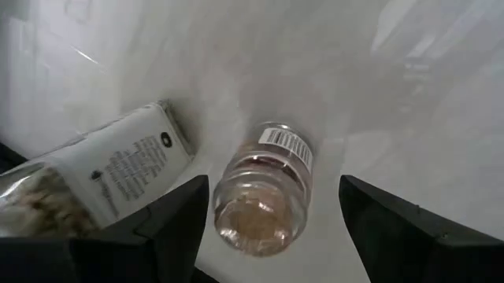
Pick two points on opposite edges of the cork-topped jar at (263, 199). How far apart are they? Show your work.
True size: about 6.3 cm
Edges: (236, 249), (300, 135)
Apparent size = sqrt((300 - 236)^2 + (249 - 135)^2) = 131 px
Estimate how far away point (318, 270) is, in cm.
18.3
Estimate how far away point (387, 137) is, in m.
0.13
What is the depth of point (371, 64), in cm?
11.7
